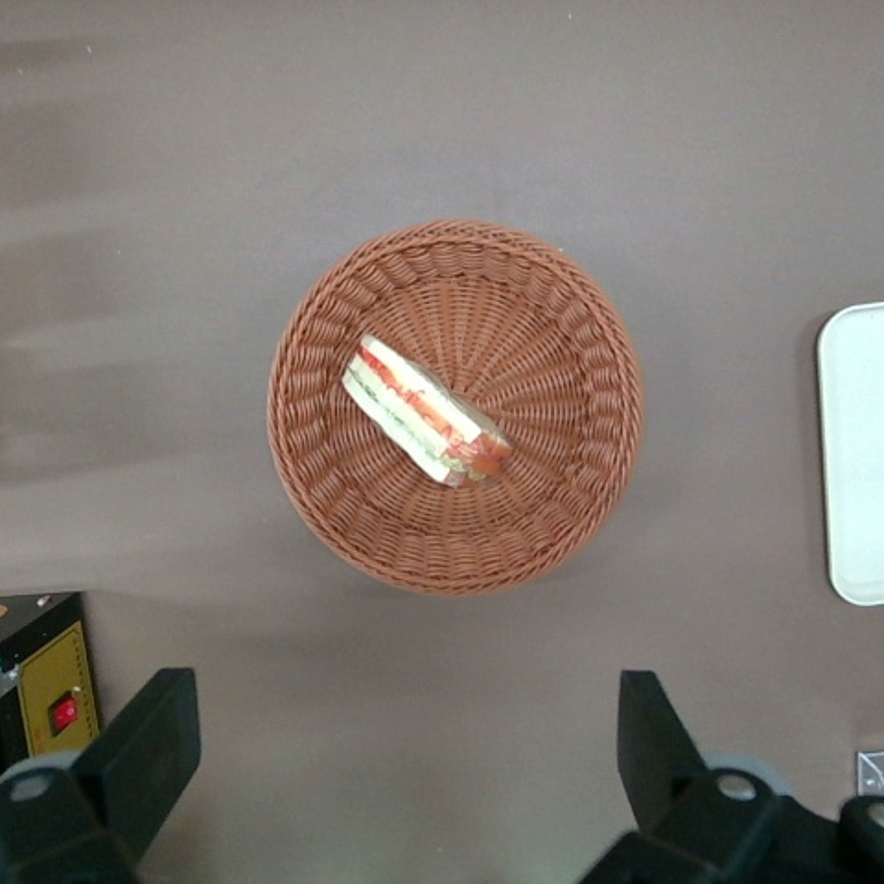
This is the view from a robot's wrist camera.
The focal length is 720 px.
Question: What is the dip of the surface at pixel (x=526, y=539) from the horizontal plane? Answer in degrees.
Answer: 46

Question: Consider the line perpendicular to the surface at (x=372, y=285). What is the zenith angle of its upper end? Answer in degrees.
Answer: 57

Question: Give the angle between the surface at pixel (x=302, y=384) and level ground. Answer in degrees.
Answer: 56

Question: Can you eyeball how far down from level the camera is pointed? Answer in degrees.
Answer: 82

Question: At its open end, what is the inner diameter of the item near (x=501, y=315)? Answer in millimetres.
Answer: 275

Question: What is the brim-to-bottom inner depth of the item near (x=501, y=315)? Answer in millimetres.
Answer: 44

